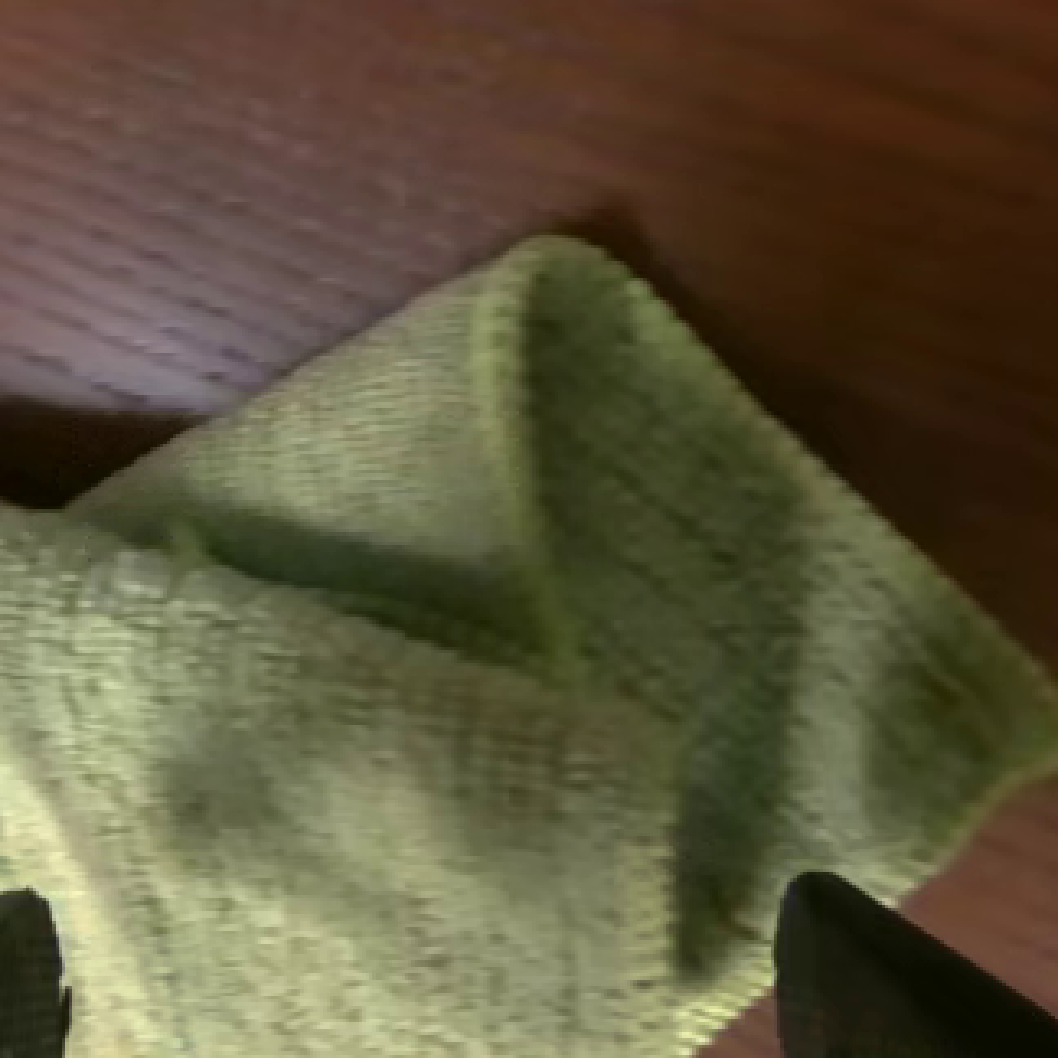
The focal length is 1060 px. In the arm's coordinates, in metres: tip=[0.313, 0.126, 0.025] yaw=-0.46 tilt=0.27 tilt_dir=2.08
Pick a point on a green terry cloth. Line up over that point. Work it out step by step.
Green terry cloth: pixel (409, 710)
Spot straight below the gripper: (435, 854)
Gap right in the picture ~ -0.004 m
Gap up in the picture ~ 0.016 m
Picture right, in the arm's axes = (cos(yaw), sin(yaw)) = (cos(-0.46), sin(-0.46)) = (0.896, -0.444)
Picture up, in the arm's axes = (-sin(yaw), cos(yaw)) = (0.444, 0.896)
Move = gap right * picture right + gap up * picture up = -0.004 * (0.896, -0.444) + 0.016 * (0.444, 0.896) = (0.004, 0.016) m
Goal = tip + move = (0.313, 0.126) + (0.004, 0.016) = (0.317, 0.142) m
Distance to move = sqrt(0.004**2 + 0.016**2) = 0.016 m
Lined up before the move (within 0.02 m)? 0.016 < 0.02, so yes
